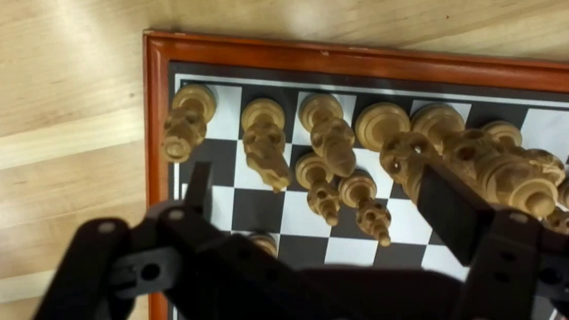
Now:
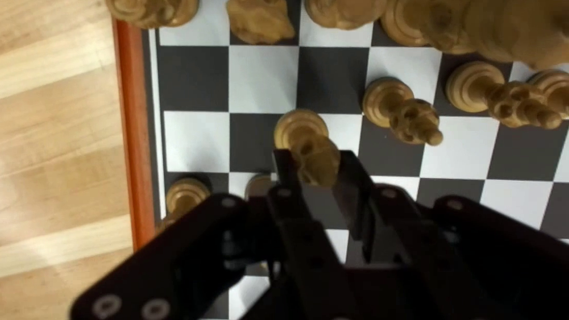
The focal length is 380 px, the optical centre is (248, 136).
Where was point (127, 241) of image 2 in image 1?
hidden
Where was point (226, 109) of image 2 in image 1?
[232, 185]
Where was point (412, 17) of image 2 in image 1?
[377, 136]
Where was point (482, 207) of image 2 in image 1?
on the gripper
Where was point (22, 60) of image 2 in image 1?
[64, 133]
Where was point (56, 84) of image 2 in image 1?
[91, 152]
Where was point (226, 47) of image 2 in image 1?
[235, 141]
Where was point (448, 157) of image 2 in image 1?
[400, 227]
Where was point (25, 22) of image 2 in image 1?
[69, 104]
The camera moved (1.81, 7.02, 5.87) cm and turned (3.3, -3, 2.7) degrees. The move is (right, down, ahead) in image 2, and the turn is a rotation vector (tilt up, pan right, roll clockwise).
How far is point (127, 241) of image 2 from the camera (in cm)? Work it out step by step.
Same point in image 1: hidden, so can't triangulate
Depth by eye: about 28.6 cm
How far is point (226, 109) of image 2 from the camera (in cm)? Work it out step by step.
Same point in image 1: (232, 185)
Lens distortion: small
Without the rotation = (232, 185) rotated by (-3.3, 3, -2.7) degrees = (255, 208)
Disparity in y = 208 - 109 = 99 px
Pixels from centre = 208 - 136 = 72 px
Depth = (focal length * move down - pixels from centre * move ahead) / disparity = (380 * 7.02 - 72 * 5.87) / 99 = (2667.6 - 422.64) / 99 = 2244.96 / 99 = 22.7 cm
